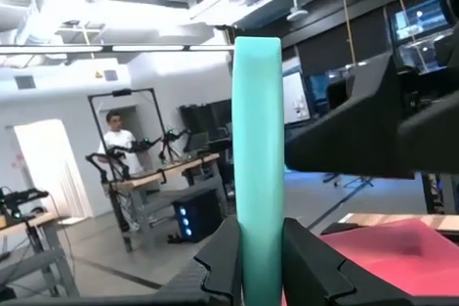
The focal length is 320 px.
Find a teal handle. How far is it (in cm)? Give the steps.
Position in the image: (258, 68)
Endpoints: (236, 194), (282, 194)
Span in pixels = 282 - 236 = 46 px
True span ≈ 1.4 cm
Depth = focal length · true span / span in pixels = 320 · 1.4 / 46 = 9.7 cm
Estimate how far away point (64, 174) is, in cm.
445.9
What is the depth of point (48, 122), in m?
4.359
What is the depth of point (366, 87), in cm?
13.8
